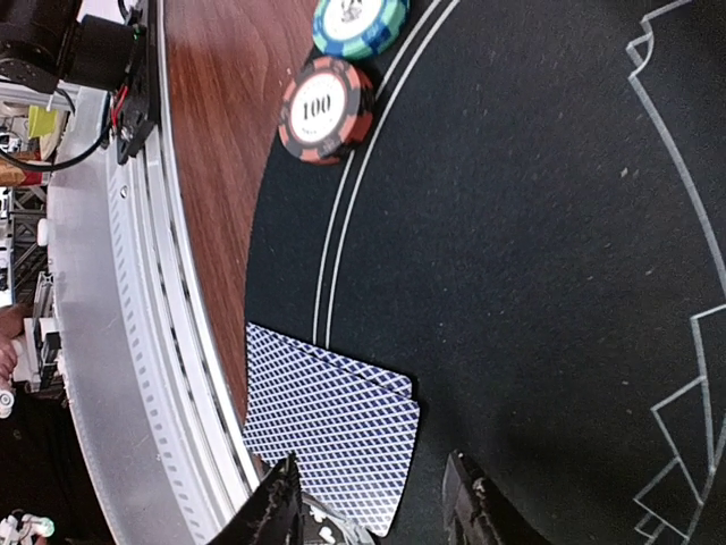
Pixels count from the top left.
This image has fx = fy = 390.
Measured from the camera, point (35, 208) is 242.9 cm away.
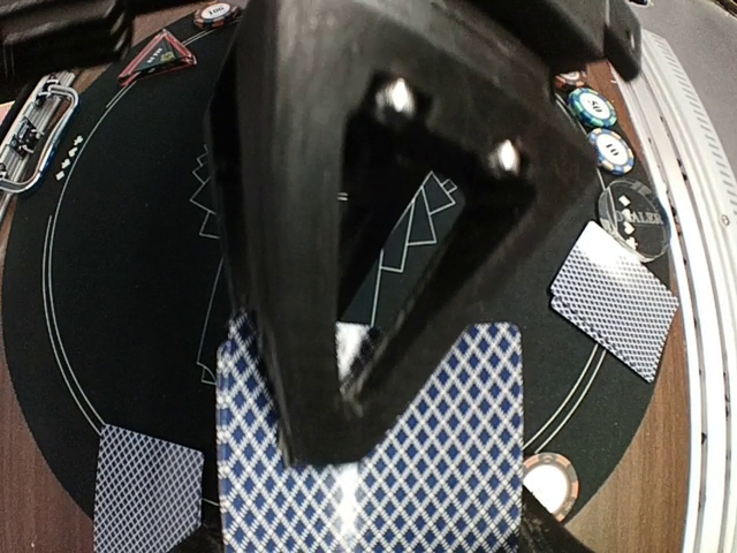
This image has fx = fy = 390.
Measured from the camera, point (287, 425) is 6.0 cm away.
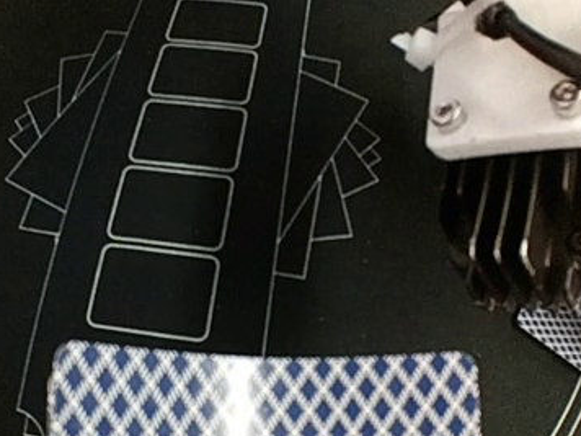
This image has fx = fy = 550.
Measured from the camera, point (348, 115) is 24.1 cm away.
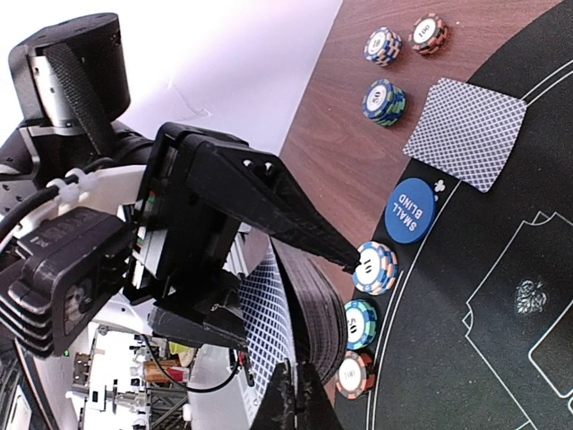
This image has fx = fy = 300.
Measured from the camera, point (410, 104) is 23.7 cm away.
